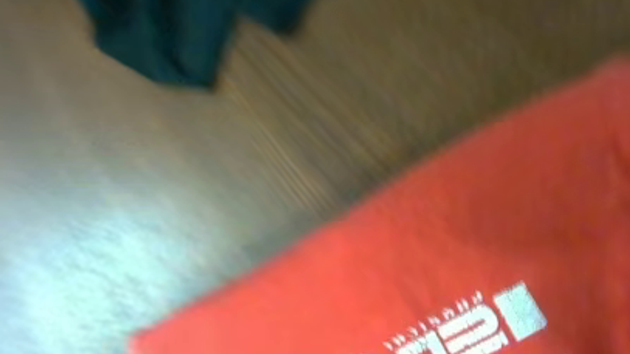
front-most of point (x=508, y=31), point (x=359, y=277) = point (x=359, y=277)
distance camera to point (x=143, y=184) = 271 millimetres
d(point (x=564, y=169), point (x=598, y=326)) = 48 millimetres
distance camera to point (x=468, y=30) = 217 millimetres
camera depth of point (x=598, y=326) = 137 millimetres
